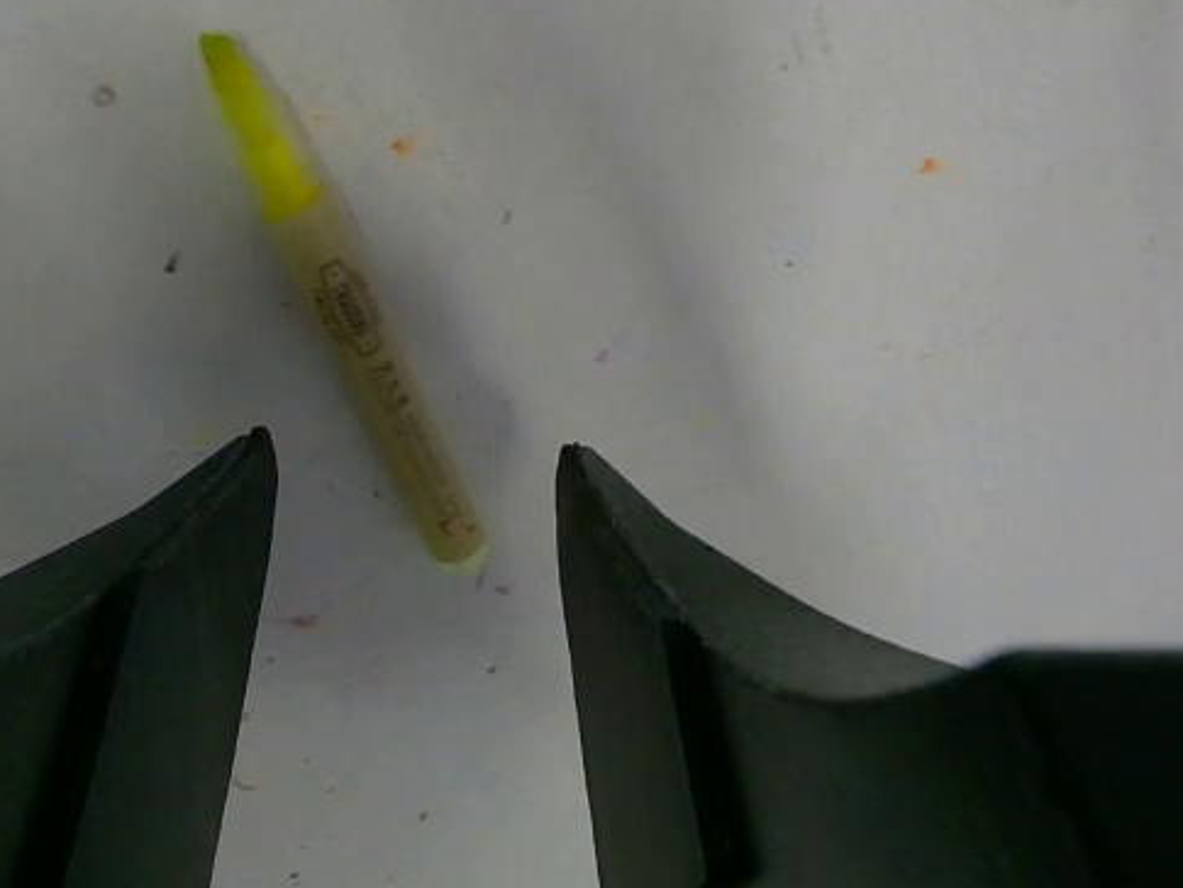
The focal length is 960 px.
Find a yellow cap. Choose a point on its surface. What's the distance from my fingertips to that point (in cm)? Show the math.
Where the fingertips would meet: pixel (414, 461), depth ≈ 14.9 cm
Yellow cap: pixel (279, 171), depth ≈ 13.9 cm
Forward = object depth - fingertip depth = 13.9 - 14.9 = -1.0 cm
Right of the fingertips ≈ -1.9 cm
Down from the fingertips ≈ -4.3 cm
Straight-line distance = √(forward² + right² + down²) = √((-1.0)² + (-1.9)² + (-4.3)²) = 4.8 cm
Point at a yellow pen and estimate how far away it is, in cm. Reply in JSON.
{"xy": [306, 218], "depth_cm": 14.4}
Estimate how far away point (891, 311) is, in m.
0.200
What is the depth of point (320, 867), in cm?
21.7
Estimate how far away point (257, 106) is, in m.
0.135
